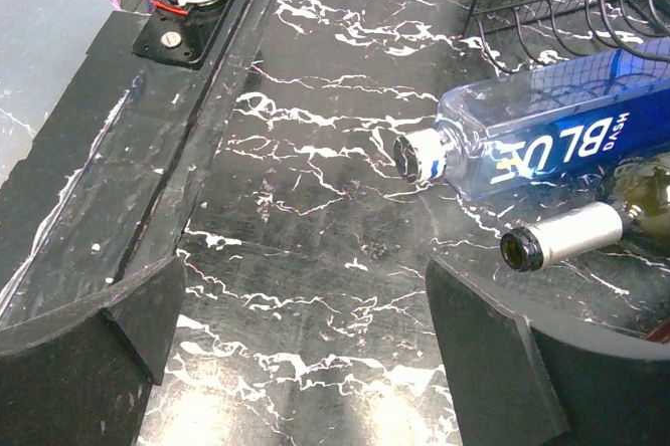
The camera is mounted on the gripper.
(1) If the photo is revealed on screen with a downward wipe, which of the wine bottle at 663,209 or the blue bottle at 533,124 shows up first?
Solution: the blue bottle
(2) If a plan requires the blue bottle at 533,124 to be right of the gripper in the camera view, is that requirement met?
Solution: yes
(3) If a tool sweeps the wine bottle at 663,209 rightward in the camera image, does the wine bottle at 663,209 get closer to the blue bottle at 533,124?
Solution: no
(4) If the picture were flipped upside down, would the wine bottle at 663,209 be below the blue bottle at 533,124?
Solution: no
